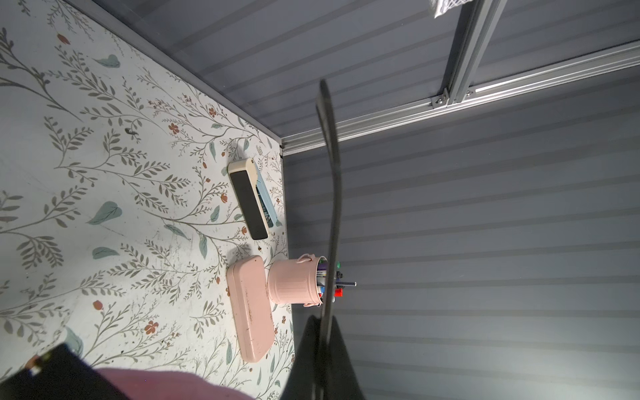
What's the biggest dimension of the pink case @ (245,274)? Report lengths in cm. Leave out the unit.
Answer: 16.6
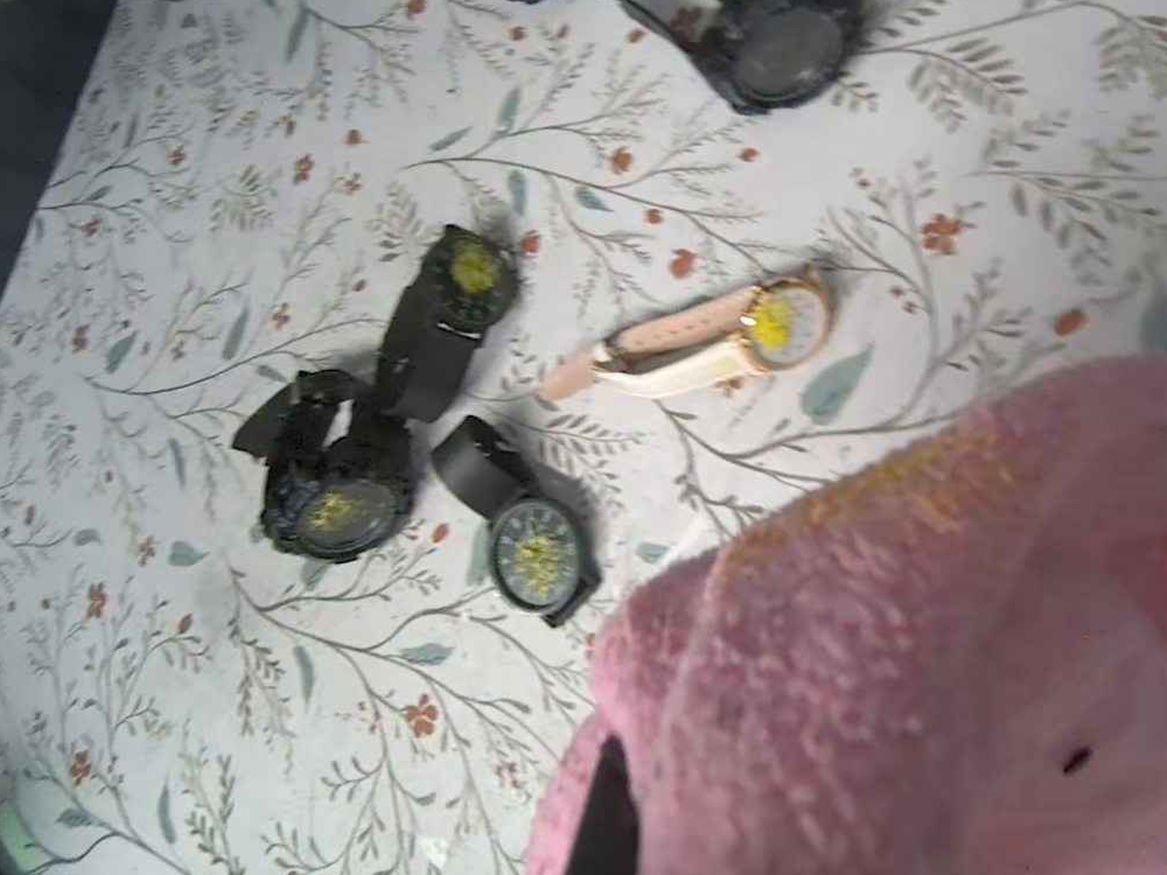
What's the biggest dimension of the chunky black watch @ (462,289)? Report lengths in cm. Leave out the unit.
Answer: 7.7
